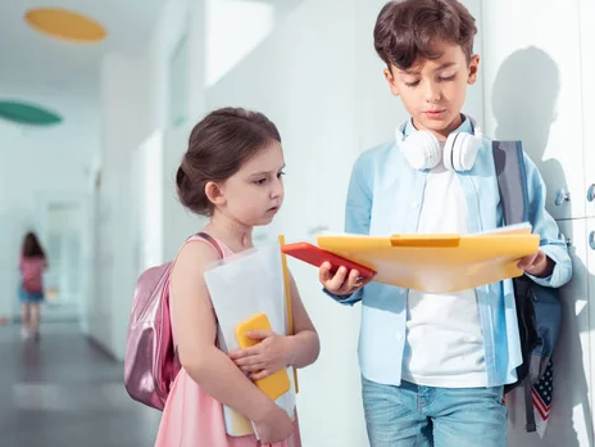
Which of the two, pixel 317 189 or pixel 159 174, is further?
pixel 159 174

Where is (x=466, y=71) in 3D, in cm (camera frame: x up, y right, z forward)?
(33, 37, 145)

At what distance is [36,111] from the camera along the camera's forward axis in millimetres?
11184

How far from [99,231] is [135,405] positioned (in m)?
4.62

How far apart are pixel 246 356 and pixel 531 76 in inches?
42.0

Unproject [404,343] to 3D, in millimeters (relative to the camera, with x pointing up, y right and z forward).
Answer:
(-260, 232, 1444)

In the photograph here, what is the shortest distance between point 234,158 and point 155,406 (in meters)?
0.54

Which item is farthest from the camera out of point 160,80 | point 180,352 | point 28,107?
point 28,107

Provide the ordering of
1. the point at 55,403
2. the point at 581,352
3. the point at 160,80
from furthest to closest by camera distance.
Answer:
the point at 160,80 → the point at 55,403 → the point at 581,352

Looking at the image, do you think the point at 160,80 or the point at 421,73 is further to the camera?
the point at 160,80

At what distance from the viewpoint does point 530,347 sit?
152 cm

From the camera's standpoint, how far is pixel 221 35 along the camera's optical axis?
5112mm

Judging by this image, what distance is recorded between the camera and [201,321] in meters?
1.22

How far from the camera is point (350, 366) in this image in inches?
96.4

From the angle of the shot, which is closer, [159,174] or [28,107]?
[159,174]

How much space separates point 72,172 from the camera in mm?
12732

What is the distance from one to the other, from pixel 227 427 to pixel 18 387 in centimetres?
468

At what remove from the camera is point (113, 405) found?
464 centimetres

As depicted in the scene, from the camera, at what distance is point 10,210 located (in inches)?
479

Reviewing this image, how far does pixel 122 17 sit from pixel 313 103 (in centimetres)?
536

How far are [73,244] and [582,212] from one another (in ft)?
42.1

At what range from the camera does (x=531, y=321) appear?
153 centimetres

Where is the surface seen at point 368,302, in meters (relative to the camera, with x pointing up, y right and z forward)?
(-0.18, 0.16, 1.54)
